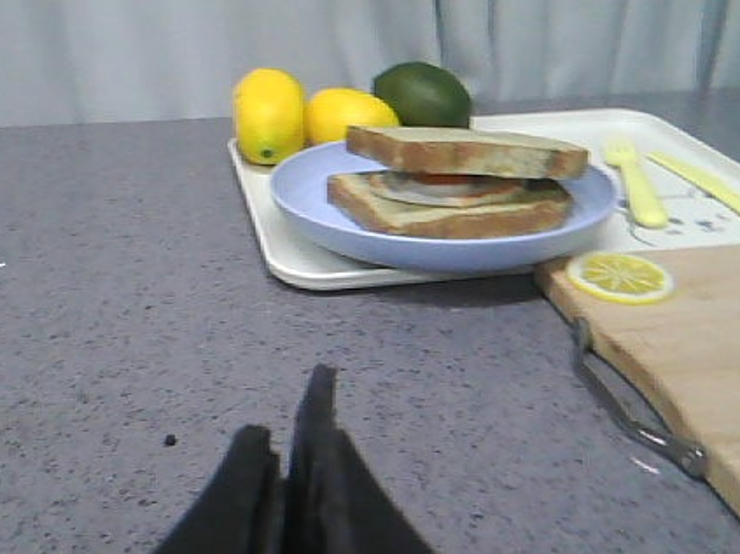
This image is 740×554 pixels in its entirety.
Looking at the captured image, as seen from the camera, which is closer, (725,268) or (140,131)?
(725,268)

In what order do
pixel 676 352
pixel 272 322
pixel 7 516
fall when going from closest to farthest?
pixel 7 516, pixel 676 352, pixel 272 322

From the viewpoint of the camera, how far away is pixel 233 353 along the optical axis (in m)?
0.449

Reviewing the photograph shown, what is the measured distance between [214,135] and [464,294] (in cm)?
33.7

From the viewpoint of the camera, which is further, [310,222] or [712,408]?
[310,222]

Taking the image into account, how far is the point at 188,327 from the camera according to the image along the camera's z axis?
47.0 centimetres

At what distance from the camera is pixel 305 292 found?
51.0 centimetres

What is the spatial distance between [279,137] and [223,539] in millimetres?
596

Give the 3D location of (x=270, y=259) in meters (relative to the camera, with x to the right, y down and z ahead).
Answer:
(-0.060, -0.011, 0.515)

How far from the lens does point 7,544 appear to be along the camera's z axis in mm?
324

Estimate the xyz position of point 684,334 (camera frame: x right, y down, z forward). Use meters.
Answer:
(0.159, 0.030, 0.454)

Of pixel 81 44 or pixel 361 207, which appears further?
pixel 81 44

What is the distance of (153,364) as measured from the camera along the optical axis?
43.6 centimetres

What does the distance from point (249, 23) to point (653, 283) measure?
44.7 cm

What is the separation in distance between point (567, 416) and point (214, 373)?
0.174 meters

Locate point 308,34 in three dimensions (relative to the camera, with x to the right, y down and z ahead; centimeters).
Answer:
(-5.6, -22.2, 78.9)

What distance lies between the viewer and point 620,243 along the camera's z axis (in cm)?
57.8

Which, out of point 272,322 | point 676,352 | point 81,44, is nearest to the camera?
point 676,352

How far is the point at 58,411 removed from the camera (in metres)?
0.399

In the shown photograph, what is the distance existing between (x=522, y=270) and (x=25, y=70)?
0.478 meters

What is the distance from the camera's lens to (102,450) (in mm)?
375

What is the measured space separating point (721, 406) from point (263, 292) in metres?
0.250

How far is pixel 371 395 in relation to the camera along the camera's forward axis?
1.385 ft
